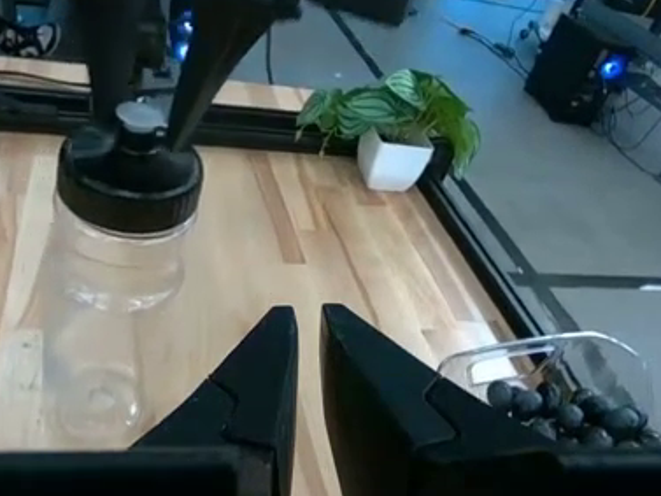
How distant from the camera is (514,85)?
3.761m

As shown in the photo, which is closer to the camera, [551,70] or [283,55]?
[283,55]

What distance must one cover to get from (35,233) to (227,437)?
490mm

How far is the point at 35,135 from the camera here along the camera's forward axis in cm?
59.1

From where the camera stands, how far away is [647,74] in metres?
3.430

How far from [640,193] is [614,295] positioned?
3.235 ft

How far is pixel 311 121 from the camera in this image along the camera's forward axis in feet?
2.276

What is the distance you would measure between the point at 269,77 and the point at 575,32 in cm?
178.6

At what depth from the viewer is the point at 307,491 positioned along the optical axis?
379 mm

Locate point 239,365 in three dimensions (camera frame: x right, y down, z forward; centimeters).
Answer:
(-1.3, 1.6, 7.8)

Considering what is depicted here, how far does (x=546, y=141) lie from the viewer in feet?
10.451

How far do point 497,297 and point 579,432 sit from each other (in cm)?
23.0

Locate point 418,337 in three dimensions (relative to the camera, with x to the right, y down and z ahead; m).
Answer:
(0.076, 0.080, 0.523)

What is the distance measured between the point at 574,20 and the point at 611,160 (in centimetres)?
85.7

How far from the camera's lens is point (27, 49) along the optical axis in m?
1.837

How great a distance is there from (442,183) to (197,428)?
681 millimetres

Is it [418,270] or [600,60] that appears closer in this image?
[418,270]

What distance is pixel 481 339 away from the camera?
1.789 ft

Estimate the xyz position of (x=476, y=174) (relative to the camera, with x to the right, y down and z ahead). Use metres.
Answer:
(0.654, -0.337, 2.689)

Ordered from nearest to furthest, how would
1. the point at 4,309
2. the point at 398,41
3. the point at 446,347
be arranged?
1. the point at 4,309
2. the point at 446,347
3. the point at 398,41

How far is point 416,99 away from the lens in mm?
619

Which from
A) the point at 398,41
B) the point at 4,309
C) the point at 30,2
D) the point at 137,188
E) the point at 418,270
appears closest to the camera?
the point at 137,188

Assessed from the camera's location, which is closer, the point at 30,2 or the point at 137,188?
the point at 137,188
